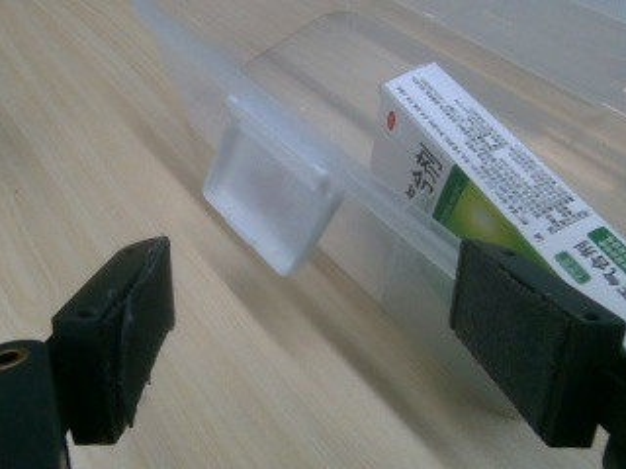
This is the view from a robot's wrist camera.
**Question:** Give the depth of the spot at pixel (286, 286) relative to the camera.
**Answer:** 247 mm.

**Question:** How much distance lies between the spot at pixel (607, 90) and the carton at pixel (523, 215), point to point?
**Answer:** Estimated: 225 mm.

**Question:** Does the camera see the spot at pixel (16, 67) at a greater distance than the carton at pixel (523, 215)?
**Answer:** yes

